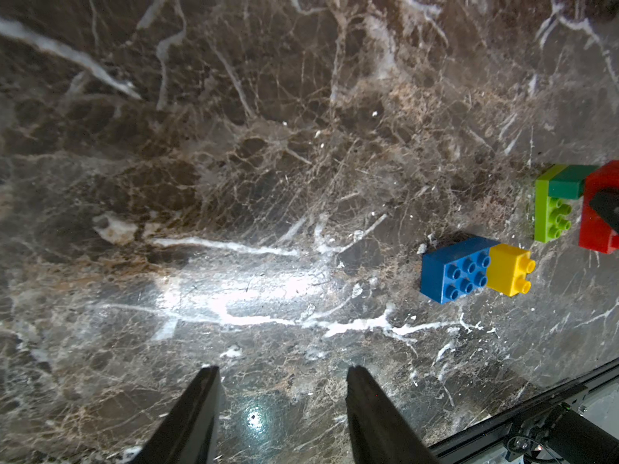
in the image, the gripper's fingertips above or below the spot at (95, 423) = above
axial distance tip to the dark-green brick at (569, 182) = 15.0 cm
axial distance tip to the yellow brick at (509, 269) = 9.8 cm
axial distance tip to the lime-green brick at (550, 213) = 16.2 cm
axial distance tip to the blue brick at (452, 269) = 9.3 cm
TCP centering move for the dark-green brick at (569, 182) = right 24.2 cm, then up 2.5 cm
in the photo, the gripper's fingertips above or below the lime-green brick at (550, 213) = below
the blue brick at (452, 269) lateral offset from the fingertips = right 12.2 cm
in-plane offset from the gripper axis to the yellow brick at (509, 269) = right 16.8 cm, then down 2.1 cm
